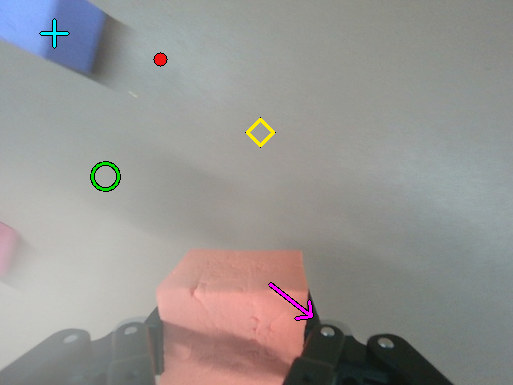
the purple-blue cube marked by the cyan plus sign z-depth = 24.9 centimeters.
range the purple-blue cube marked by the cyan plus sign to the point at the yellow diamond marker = 18.7 centimeters.
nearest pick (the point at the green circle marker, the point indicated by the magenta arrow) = The point indicated by the magenta arrow.
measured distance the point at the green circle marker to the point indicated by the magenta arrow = 27.2 centimeters.
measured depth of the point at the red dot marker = 29.2 centimeters.
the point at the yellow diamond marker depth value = 29.6 centimeters.
